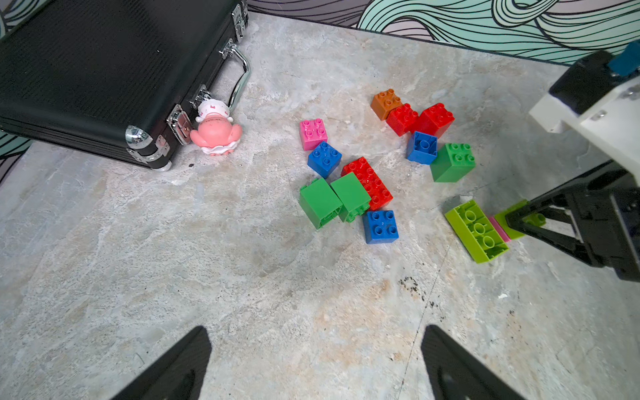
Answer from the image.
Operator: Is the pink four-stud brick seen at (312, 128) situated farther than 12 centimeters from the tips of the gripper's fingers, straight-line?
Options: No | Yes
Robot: Yes
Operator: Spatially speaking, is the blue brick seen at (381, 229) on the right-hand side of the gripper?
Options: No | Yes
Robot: Yes
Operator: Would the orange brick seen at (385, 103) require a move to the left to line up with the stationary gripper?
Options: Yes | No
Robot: Yes
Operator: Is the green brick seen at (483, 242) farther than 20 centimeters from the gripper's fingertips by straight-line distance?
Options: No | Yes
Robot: Yes
